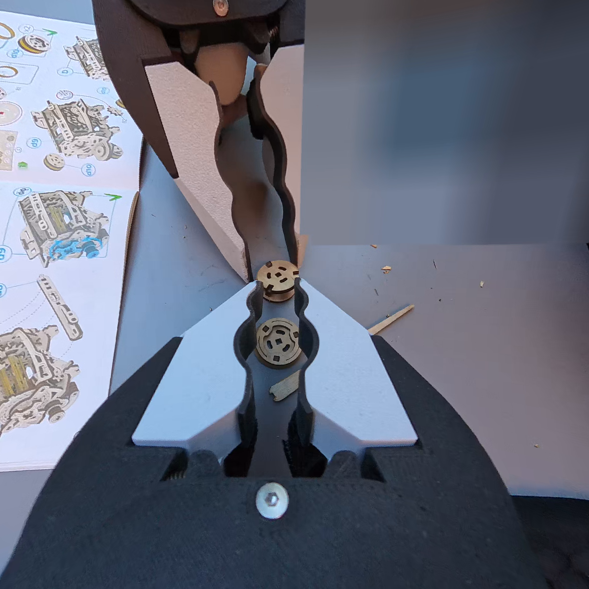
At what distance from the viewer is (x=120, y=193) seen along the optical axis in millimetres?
168

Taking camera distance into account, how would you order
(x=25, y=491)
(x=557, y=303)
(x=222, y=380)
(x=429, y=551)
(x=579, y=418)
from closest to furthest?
(x=429, y=551), (x=222, y=380), (x=25, y=491), (x=579, y=418), (x=557, y=303)

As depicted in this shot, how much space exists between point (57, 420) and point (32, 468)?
2.1 centimetres

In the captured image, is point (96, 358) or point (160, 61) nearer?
point (160, 61)

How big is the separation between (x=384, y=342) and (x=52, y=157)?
0.716 ft

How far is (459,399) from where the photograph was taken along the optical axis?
0.539 feet

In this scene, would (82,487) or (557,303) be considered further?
(557,303)

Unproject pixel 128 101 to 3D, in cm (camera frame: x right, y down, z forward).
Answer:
(-6.8, -7.7, 11.2)

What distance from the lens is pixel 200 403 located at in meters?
0.070

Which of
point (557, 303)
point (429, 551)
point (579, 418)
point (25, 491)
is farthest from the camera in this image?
point (557, 303)

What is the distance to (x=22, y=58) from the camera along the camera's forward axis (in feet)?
0.631

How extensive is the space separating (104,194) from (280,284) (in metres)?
0.120

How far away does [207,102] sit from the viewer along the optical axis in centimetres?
12.1

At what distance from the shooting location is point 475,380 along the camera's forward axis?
0.559 feet

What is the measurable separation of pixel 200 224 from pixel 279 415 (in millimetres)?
123

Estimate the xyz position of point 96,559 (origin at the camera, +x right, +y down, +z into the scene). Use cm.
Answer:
(-3.1, 4.2, 4.0)

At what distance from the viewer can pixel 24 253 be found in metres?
0.143

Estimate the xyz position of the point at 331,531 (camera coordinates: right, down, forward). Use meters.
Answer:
(0.006, 0.040, 0.045)

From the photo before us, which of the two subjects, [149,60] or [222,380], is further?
[149,60]

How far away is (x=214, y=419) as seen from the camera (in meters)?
0.065

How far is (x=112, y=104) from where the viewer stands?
19.1cm

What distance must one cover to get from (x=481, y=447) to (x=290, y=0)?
17.2 cm

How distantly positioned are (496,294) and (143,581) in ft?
0.749
